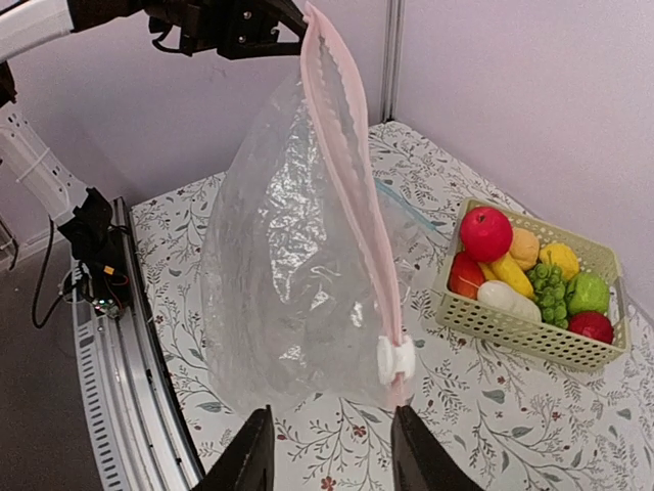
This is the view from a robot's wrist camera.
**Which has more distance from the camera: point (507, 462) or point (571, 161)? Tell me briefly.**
Point (571, 161) is deeper.

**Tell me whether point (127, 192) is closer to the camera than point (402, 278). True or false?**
false

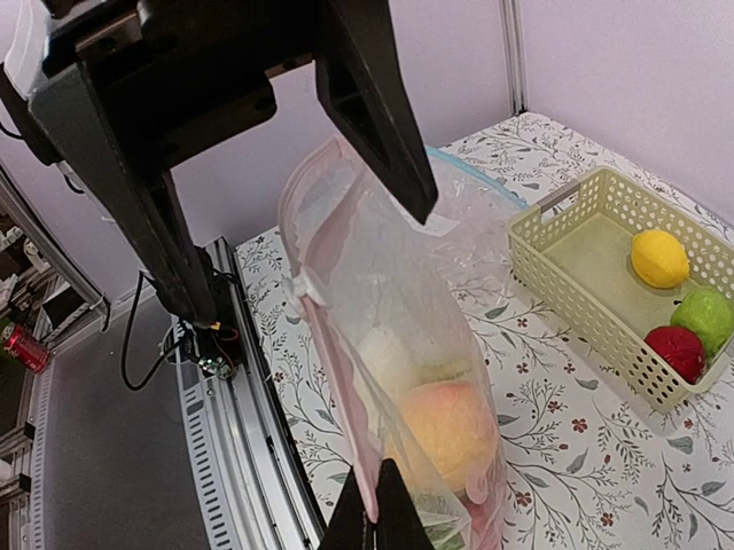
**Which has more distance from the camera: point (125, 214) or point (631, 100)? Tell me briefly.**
Point (631, 100) is deeper.

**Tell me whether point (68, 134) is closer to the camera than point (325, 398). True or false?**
true

